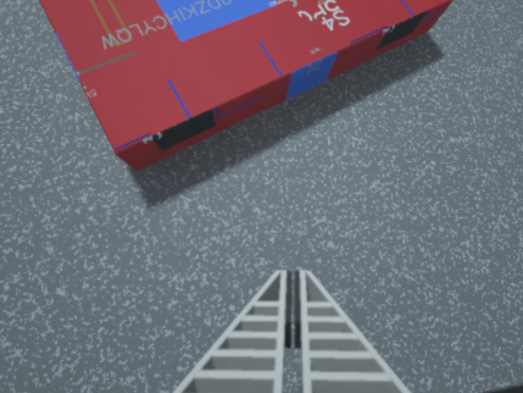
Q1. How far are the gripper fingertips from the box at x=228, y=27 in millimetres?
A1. 128 millimeters

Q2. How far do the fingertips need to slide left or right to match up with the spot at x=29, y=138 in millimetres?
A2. left by 135 millimeters

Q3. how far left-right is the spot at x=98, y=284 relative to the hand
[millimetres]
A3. left by 91 millimeters

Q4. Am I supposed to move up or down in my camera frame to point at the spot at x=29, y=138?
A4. up

